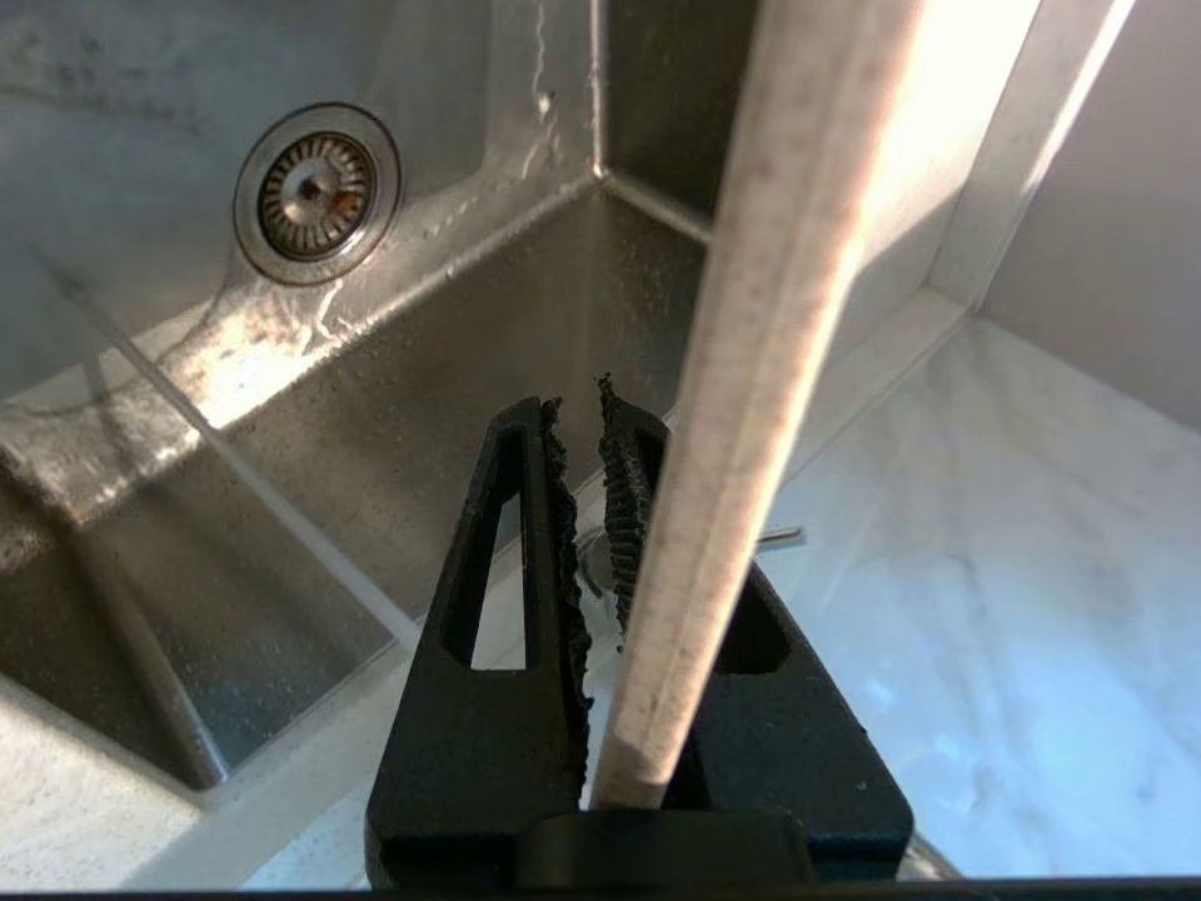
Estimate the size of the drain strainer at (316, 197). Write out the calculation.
Actual size ≈ 11.1 cm
Endpoints: (316, 106), (316, 282)
Size in pixels = 282 − 106 = 176 px
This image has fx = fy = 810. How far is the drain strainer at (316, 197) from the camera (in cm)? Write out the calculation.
Depth = focal length × actual size / size in pixels = 810 × 11.1 / 176 = 51.1 cm
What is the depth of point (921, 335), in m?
0.67
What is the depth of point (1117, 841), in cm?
44.7
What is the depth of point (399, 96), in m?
0.50
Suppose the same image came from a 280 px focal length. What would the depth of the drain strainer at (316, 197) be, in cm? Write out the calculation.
Depth = focal length × actual size / size in pixels = 280 × 11.1 / 176 = 17.7 cm
